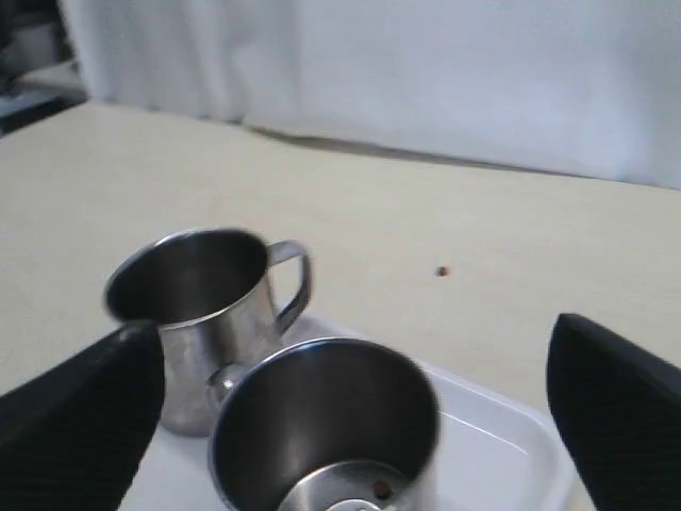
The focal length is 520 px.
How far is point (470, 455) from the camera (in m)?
0.255
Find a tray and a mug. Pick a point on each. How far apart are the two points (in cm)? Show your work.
Tray: pixel (502, 458), depth ≈ 25.2 cm
Mug: pixel (330, 426), depth ≈ 23.7 cm
Difference in the image plane ≈ 8.4 cm
Depth difference = 25.2 − 23.7 = 1.5 cm
Distance = √(difference in the image plane² + depth difference²) = √(8.4² + 1.5²) = 8.5 cm
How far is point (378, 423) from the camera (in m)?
0.230
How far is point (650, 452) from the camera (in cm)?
8.4
